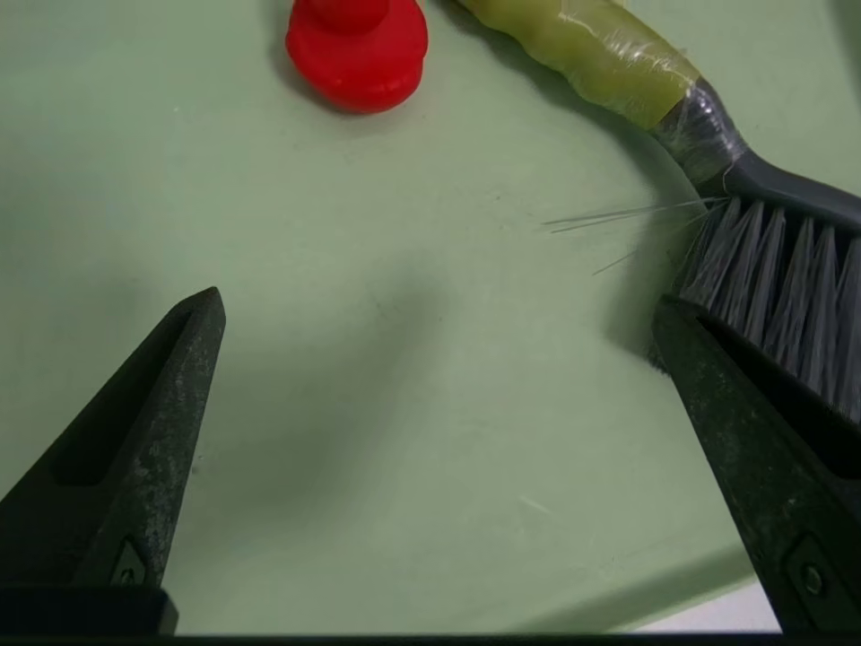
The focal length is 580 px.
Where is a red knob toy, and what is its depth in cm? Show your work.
Pixel: (357, 48)
Opposite edges: (290, 56), (424, 56)
Span in pixels = 424 − 290 = 134 px
True span ≈ 4.4 cm
Depth = focal length × true span / span in pixels = 580 × 4.4 / 134 = 19.0 cm
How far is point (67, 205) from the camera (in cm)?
18.7
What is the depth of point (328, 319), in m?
0.195
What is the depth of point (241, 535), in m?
0.183
